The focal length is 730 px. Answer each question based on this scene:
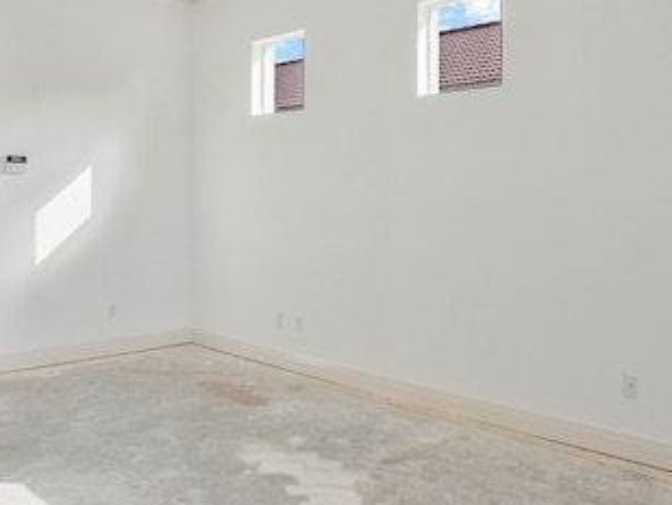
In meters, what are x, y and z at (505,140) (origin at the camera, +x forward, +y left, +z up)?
(4.04, -0.92, 0.62)

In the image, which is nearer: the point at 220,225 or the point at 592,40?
the point at 592,40

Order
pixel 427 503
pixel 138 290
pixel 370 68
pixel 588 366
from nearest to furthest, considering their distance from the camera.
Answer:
1. pixel 427 503
2. pixel 588 366
3. pixel 370 68
4. pixel 138 290

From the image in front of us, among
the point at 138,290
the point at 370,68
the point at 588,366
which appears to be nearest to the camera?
the point at 588,366

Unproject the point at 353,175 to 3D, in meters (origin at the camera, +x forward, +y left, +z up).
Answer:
(4.87, -0.11, 0.52)

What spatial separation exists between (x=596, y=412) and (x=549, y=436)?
296mm

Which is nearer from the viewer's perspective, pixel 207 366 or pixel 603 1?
pixel 603 1

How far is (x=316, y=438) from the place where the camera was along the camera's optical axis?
3937 mm

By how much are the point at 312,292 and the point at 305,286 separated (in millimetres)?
76

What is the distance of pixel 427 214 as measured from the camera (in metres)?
4.46

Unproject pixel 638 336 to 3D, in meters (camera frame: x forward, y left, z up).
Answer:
(3.64, -1.42, -0.38)

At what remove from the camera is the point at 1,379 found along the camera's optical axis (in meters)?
4.94

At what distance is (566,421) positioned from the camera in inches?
154

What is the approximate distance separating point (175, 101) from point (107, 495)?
3.65 metres

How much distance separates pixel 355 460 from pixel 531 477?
80cm

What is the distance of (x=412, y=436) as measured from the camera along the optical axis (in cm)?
398

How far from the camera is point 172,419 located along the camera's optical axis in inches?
165

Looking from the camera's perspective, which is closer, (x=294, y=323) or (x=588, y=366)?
(x=588, y=366)

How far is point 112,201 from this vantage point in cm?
563

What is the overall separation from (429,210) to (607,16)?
4.78 feet

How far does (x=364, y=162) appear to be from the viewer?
4795 mm

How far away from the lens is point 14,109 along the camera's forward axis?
16.5ft

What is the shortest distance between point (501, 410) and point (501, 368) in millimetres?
220
